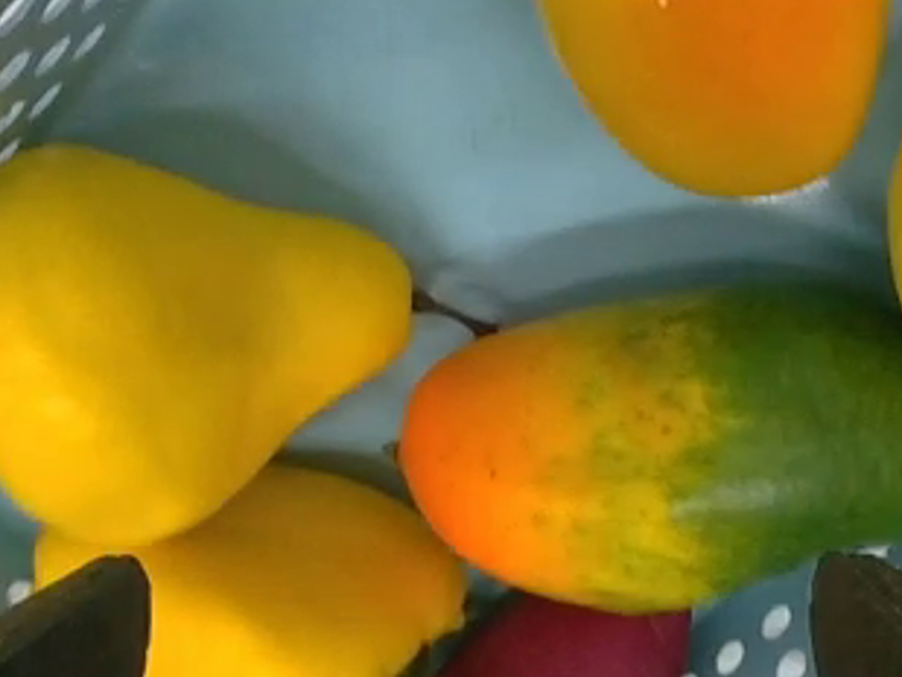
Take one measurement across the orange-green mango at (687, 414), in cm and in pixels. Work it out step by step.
True span ~ 6.0 cm
Edges: (665, 296), (723, 597)
Span in the image = sqrt((723 - 665)**2 + (597 - 296)**2) = 307 px
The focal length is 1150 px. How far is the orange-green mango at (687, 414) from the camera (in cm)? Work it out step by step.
Depth = focal length * true span / span in the image = 1150 * 6.0 / 307 = 22.5 cm
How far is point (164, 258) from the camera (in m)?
0.198
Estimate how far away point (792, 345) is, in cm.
21.4
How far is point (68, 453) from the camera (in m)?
0.200
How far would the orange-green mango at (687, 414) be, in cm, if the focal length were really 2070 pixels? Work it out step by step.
Depth = focal length * true span / span in the image = 2070 * 6.0 / 307 = 40.5 cm
